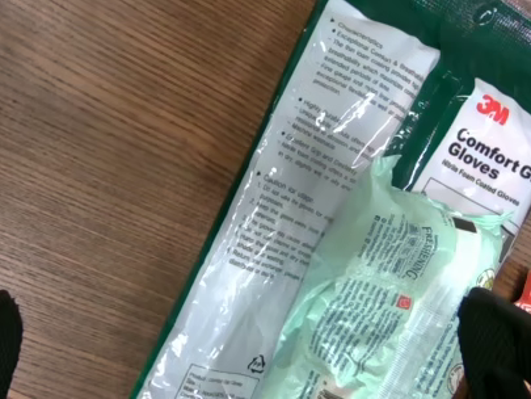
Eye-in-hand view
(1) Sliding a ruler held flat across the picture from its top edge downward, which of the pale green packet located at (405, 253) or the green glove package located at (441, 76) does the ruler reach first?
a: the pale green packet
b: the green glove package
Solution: b: the green glove package
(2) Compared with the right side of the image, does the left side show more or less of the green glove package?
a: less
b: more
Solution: a: less
